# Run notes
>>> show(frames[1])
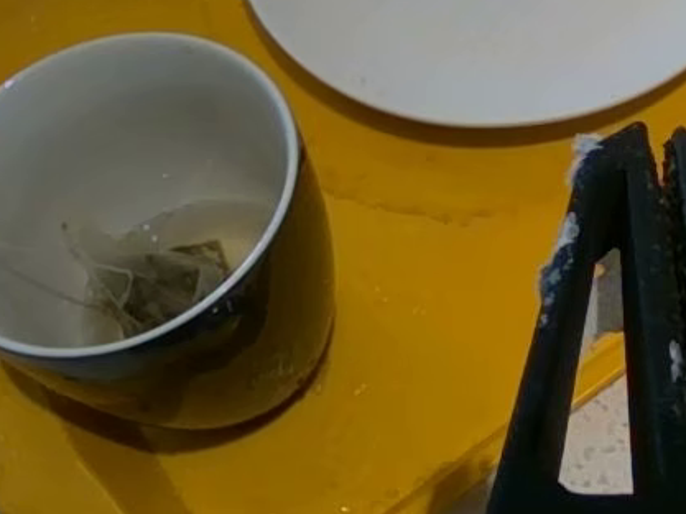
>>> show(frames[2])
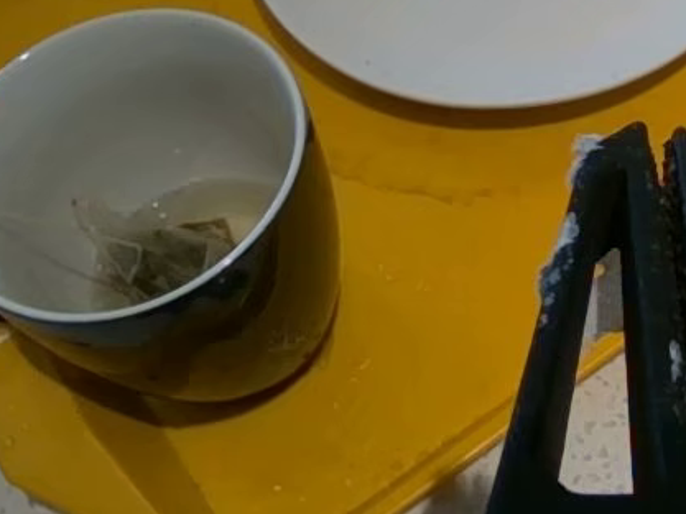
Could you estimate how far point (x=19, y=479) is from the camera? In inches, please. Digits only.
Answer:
12.6
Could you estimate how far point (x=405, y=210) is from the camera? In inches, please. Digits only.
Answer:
14.3
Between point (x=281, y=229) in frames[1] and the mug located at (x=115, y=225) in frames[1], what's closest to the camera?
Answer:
point (x=281, y=229) in frames[1]
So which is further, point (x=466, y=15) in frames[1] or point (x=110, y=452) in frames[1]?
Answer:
point (x=466, y=15) in frames[1]
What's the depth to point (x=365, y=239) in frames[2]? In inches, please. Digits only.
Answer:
14.2
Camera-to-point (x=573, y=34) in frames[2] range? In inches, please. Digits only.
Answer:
14.7
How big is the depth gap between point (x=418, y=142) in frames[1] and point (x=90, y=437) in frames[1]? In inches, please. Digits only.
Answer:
2.0
